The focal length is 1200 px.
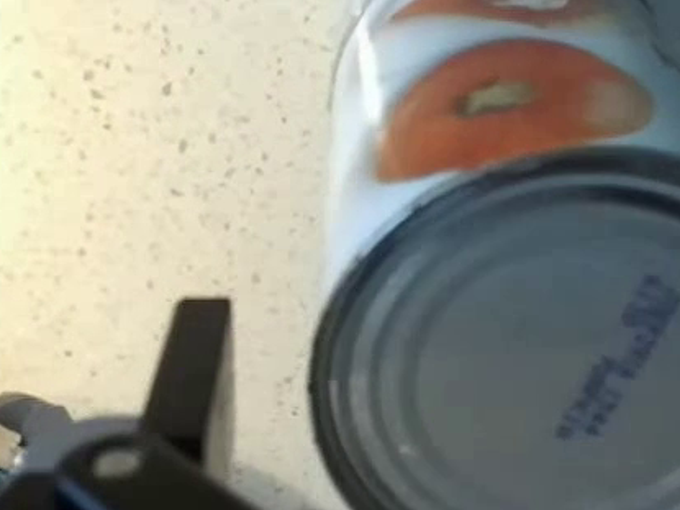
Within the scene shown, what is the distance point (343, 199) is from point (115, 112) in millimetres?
223

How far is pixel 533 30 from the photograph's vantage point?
0.636 feet

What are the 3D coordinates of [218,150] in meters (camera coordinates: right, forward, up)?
(-0.040, 0.390, 0.034)

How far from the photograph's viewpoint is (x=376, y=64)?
0.686 feet

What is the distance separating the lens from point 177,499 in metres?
0.110

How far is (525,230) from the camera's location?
6.19 inches

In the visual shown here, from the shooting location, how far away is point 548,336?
0.165m

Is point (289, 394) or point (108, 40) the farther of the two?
point (289, 394)

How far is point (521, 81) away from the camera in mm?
175

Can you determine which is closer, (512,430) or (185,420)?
(185,420)

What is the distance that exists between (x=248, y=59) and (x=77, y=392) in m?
0.143

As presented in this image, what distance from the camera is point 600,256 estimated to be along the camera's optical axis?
159 mm

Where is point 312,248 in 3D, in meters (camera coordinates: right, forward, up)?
(-0.010, 0.407, 0.002)

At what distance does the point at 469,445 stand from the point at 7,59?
0.834 feet

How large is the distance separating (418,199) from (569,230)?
0.79 inches

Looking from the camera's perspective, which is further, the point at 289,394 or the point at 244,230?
the point at 289,394

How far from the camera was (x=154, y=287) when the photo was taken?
415mm

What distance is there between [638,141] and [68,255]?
0.287m

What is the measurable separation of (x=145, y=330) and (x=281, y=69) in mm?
109

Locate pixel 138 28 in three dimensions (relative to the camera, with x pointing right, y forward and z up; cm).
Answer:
(-6.3, 37.1, 7.1)

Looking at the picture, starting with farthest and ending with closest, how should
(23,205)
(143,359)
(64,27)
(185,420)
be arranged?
(143,359), (23,205), (64,27), (185,420)

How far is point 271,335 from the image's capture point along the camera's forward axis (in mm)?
424

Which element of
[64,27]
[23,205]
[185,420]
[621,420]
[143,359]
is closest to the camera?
[185,420]
